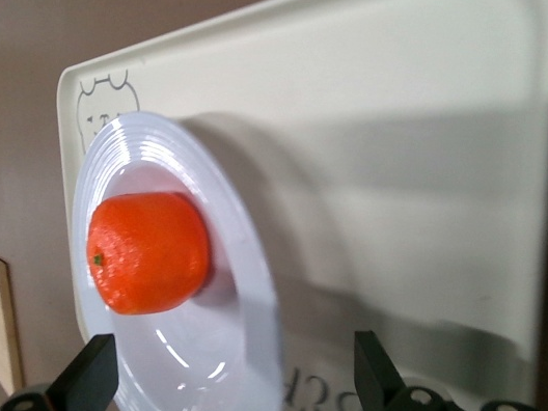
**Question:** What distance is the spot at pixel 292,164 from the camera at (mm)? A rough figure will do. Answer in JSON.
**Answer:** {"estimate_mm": 196}

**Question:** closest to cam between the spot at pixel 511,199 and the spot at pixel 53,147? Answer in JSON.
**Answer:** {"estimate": "spot at pixel 511,199"}

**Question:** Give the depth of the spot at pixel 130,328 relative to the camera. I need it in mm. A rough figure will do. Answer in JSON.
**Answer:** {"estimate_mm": 294}

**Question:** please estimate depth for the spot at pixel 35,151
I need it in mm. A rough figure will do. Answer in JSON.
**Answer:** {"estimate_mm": 471}

